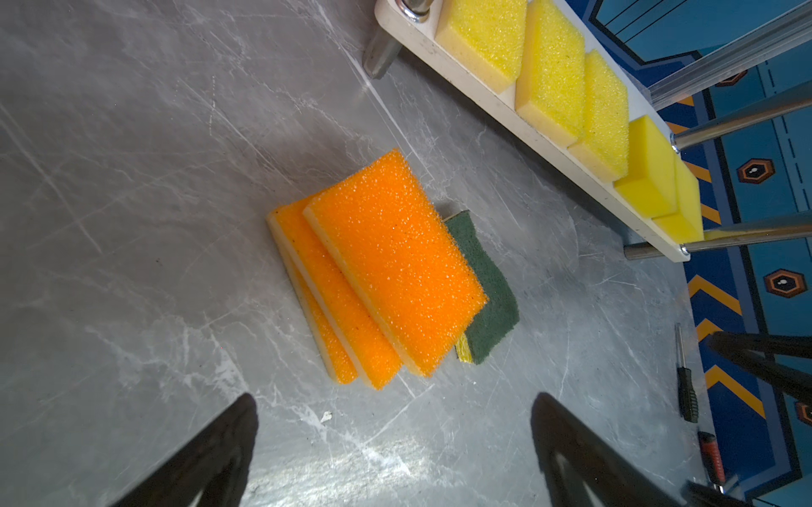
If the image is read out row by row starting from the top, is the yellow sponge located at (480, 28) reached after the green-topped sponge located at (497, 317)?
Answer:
no
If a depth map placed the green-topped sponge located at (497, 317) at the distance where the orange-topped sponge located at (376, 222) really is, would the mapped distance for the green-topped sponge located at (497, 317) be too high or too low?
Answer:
too low
